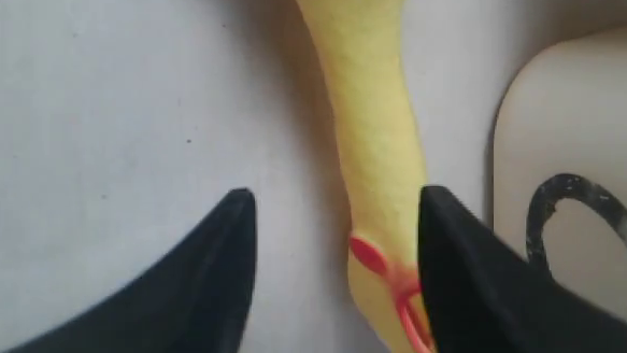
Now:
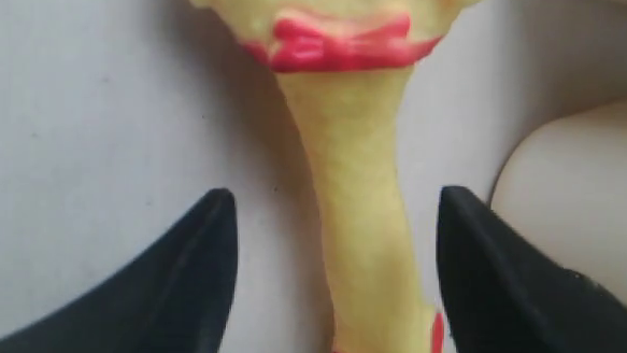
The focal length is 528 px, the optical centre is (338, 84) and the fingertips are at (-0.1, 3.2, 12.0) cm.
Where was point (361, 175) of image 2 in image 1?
[367, 70]
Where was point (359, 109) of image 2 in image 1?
[365, 4]
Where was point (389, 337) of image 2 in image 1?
[400, 222]
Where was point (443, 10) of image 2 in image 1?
out of view
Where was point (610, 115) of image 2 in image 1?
[610, 37]
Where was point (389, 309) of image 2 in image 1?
[398, 195]
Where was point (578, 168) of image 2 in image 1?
[577, 84]
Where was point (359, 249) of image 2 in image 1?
[368, 138]
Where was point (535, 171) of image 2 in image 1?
[538, 93]
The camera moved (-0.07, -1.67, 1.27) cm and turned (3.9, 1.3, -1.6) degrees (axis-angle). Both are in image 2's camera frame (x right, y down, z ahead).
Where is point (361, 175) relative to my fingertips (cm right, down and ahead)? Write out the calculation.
In image 1: (367, 70)
Lens distortion: small
Corrected for the turn = (367, 70) rotated by (-3.9, -1.3, 1.6) degrees = (355, 107)
Disparity in y = 107 - 175 = -68 px
Pixels from centre = 107 - 84 = 23 px
Depth = (focal length * move down - pixels from centre * move ahead) / disparity = (528 * (-1.67) - 23 * 1.27) / (-68) = (-881.76 - 29.21) / (-68) = -910.97 / (-68) = 13.4 cm
Right of the camera = (x - centre x) * depth / focal length = (361 - 338) * 13.4 / 528 = 0.6 cm
Down from the camera = (y - centre y) * depth / focal length = (175 - 84) * 13.4 / 528 = 2.3 cm
Offset = (right, down, depth) - fingertips = (0.6, 2.3, 13.4) - (-0.1, 3.2, 12.0) = (0.7, -0.9, 1.4) cm
Between the fingers? no
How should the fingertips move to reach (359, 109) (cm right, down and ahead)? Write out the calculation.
In image 1: (365, 4)
Lens distortion: small
Corrected for the turn = (365, 4) rotated by (-3.9, -1.3, 1.6) degrees = (355, 41)
Disparity in y = 41 - 109 = -68 px
Pixels from centre = 41 - 84 = -43 px
Depth = (focal length * move down - pixels from centre * move ahead) / disparity = (528 * (-1.67) - (-43) * 1.27) / (-68) = (-881.76 - (-54.61)) / (-68) = -827.15 / (-68) = 12.2 cm
Right of the camera = (x - centre x) * depth / focal length = (359 - 338) * 12.2 / 528 = 0.5 cm
Down from the camera = (y - centre y) * depth / focal length = (109 - 84) * 12.2 / 528 = 0.6 cm
Offset = (right, down, depth) - fingertips = (0.5, 0.6, 12.2) - (-0.1, 3.2, 12.0) = (0.6, -2.6, 0.2) cm
Between the fingers? no
